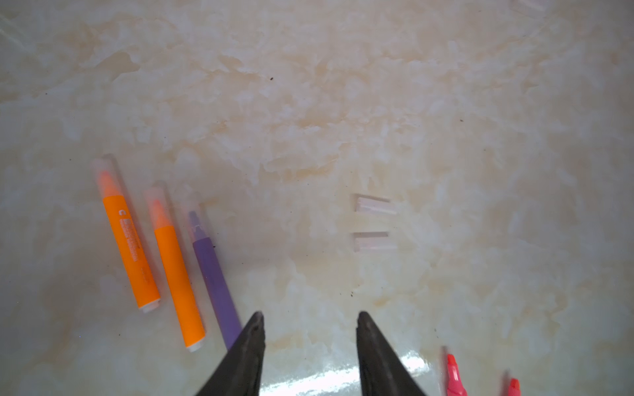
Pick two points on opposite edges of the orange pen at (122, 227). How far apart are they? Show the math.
Physical span: about 14.2 cm
Edges: (98, 158), (152, 309)
Span in the image = sqrt((152 - 98)^2 + (309 - 158)^2) = 160 px
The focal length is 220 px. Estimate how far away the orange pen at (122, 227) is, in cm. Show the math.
Distance = focal length * physical span / span in the image = 220 * 14.2 / 160 = 19.5 cm
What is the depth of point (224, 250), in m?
0.204
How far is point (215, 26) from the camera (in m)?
0.250
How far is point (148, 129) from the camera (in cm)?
22.0
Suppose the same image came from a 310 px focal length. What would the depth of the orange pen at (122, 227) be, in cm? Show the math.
Distance = focal length * physical span / span in the image = 310 * 14.2 / 160 = 27.5 cm
